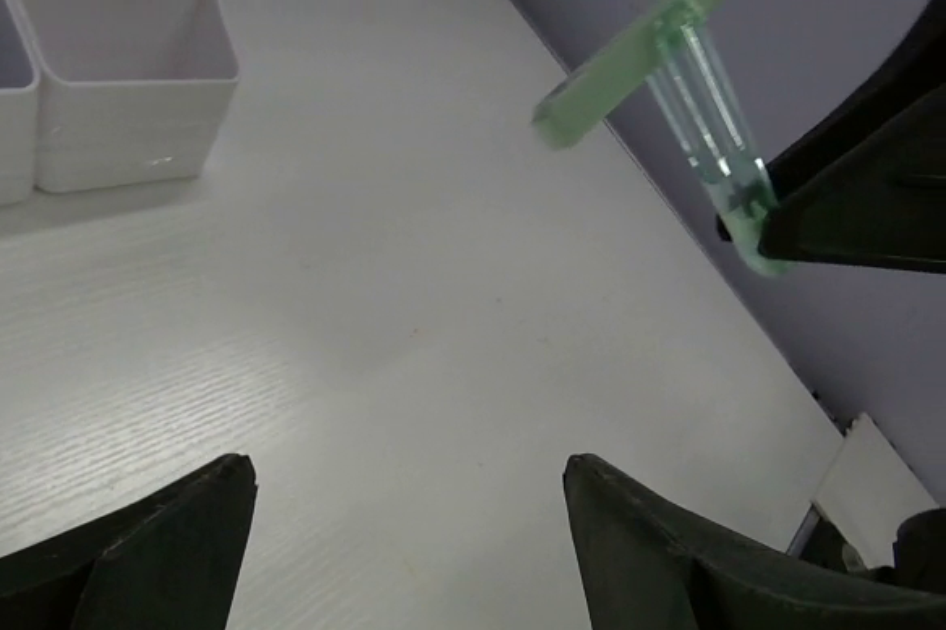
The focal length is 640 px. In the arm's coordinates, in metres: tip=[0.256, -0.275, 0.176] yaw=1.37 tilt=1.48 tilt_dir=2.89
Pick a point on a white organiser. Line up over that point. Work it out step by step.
White organiser: pixel (166, 83)
Going straight down, the gripper lands at: (237, 618)
Error right in the image: about -0.087 m
Error up in the image: about 0.205 m
Image right, in the arm's axes = (cos(yaw), sin(yaw)) = (cos(1.37), sin(1.37)) = (0.199, 0.980)
Image up, in the arm's axes = (-sin(yaw), cos(yaw)) = (-0.980, 0.199)
Move = error right * image right + error up * image up = -0.087 * (0.199, 0.980) + 0.205 * (-0.980, 0.199) = (-0.218, -0.044) m
Target = tip + move = (0.256, -0.275) + (-0.218, -0.044) = (0.038, -0.319) m
Length of the move = sqrt((-0.218)^2 + (-0.044)^2) = 0.222 m
Already lined up (within 0.02 m)? 0.222 >= 0.02, so no
